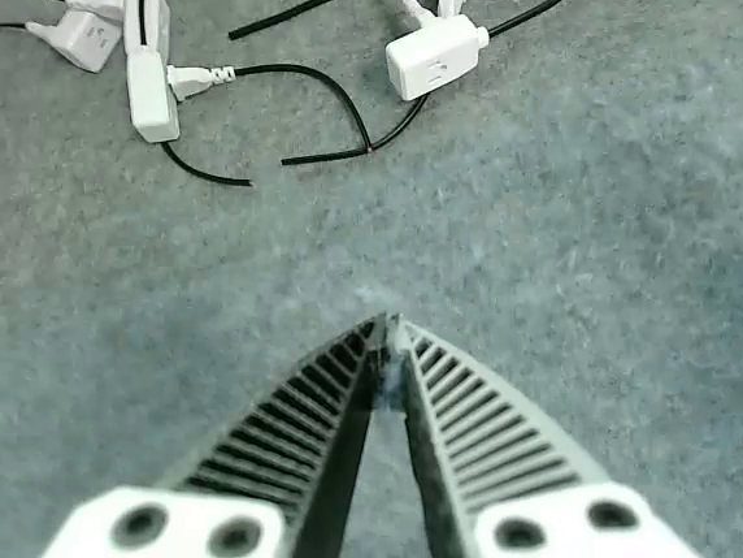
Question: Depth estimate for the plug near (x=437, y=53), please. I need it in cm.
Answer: approx. 30.5 centimeters

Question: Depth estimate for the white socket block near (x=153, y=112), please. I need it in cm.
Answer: approx. 33.9 centimeters

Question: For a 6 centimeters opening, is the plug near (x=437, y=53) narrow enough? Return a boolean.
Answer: true

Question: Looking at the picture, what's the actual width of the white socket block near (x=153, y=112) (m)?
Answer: approx. 0.023 meters

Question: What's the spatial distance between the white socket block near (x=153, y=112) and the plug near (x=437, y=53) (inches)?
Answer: approx. 6.6 inches

